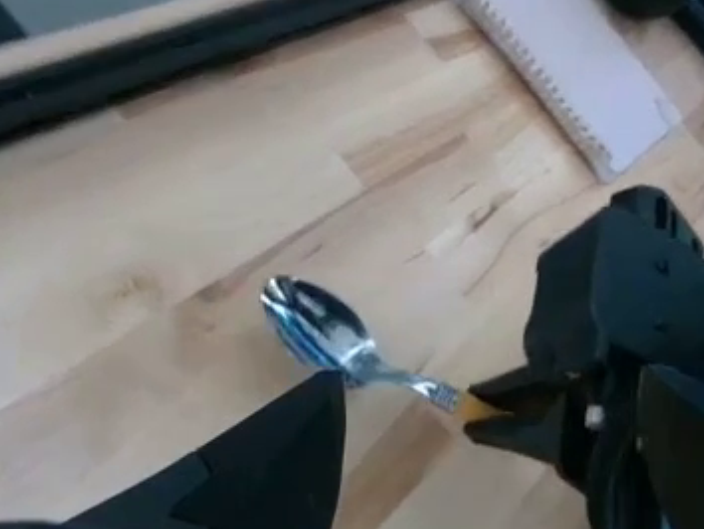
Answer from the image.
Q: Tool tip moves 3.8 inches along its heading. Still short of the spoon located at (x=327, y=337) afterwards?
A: Yes.
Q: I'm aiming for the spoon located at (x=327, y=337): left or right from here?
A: Left.
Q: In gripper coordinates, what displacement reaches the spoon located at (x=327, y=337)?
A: Left: 2.3 inches, then down: 2.6 inches, then forward: 6.6 inches.
